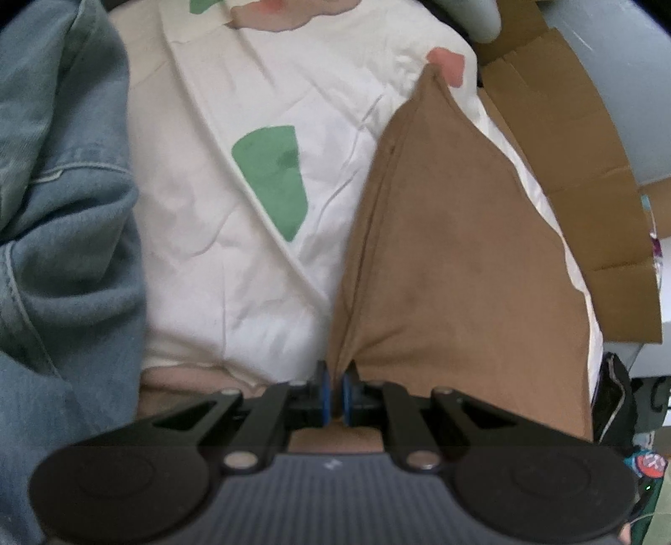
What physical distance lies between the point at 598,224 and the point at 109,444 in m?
0.683

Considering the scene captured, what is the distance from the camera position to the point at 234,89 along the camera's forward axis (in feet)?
0.564

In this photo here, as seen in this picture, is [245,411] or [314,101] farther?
[314,101]

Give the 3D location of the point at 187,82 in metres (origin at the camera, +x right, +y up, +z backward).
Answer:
(-0.101, 0.137, -0.155)

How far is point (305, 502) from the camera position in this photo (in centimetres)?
4.4

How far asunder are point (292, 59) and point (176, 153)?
0.407 feet

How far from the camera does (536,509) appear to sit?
1.35 inches

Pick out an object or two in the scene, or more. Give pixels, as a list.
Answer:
- brown garment [453,260]

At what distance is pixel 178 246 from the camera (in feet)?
0.502

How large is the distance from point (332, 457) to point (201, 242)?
14.0 cm

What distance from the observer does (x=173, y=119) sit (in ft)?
0.501

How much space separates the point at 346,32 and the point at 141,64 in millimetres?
188

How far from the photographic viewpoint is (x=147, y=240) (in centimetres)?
14.5

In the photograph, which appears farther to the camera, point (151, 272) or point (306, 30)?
point (306, 30)

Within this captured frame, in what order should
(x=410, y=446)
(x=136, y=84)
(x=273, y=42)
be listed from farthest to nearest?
1. (x=273, y=42)
2. (x=136, y=84)
3. (x=410, y=446)

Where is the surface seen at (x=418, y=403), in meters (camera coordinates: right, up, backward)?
(0.025, -0.037, -0.090)

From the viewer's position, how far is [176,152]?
0.506 feet

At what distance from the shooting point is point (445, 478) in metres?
0.050
